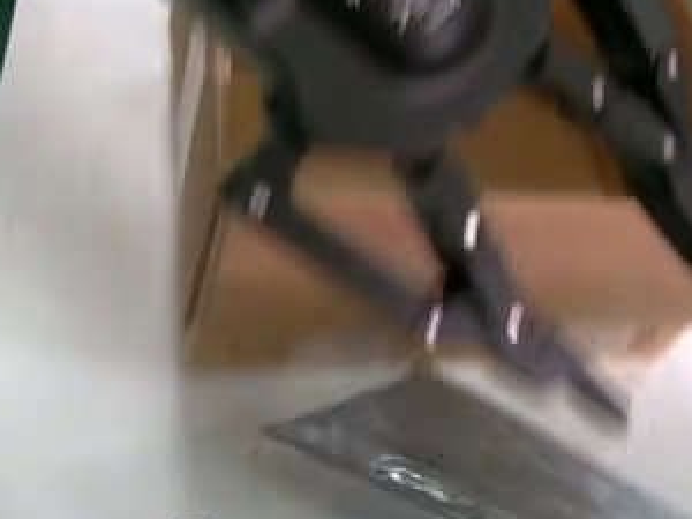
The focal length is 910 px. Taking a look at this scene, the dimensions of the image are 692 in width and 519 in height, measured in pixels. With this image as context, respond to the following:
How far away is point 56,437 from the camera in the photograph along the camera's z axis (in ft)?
1.554

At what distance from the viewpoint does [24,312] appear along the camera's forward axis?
19.95 inches

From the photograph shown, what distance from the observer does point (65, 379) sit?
491mm

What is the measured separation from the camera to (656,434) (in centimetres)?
55.2

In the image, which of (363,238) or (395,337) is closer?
(363,238)

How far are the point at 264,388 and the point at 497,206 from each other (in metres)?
0.179

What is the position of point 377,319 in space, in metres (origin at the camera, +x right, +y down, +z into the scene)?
(0.017, 0.030, 0.478)

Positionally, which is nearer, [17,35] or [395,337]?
[395,337]

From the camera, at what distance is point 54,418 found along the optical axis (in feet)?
1.570

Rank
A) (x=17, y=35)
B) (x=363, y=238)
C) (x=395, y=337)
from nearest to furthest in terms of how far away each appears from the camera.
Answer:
(x=363, y=238) → (x=395, y=337) → (x=17, y=35)

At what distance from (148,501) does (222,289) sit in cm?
11.4

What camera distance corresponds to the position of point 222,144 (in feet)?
1.293

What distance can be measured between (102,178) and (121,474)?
184 millimetres

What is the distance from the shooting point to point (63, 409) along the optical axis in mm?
482

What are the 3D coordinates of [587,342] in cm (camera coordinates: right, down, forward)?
(14.7, 5.1, 54.4)

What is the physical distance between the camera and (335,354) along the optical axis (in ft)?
1.662

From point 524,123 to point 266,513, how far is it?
1.156ft
